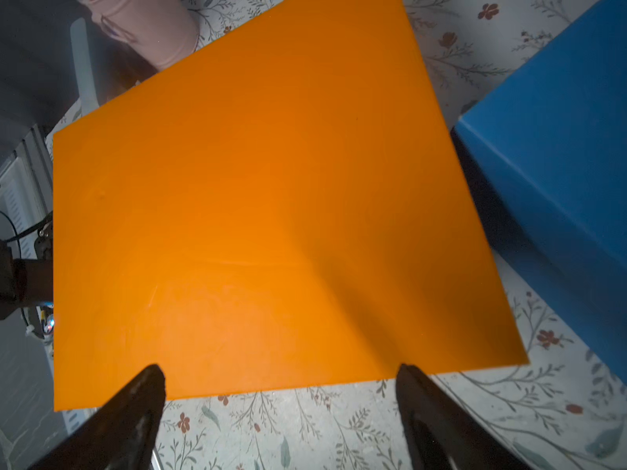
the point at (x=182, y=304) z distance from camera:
18 cm.
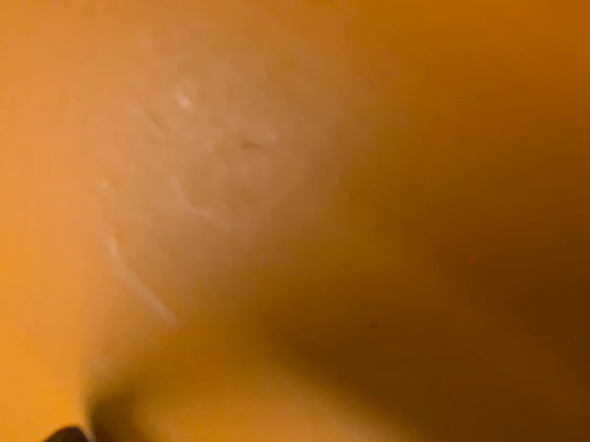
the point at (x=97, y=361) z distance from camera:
10 cm.
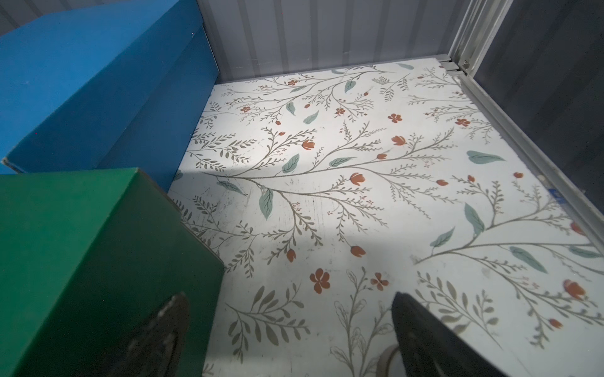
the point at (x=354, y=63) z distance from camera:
41 cm.
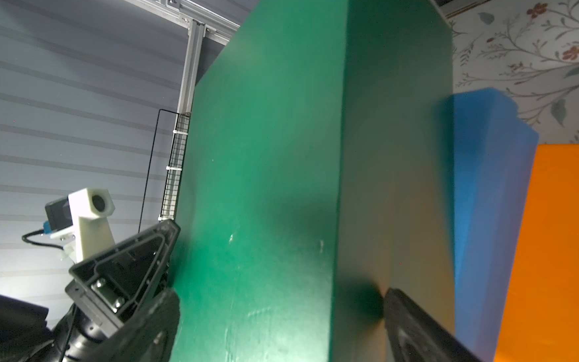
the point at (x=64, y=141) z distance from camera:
47 cm.
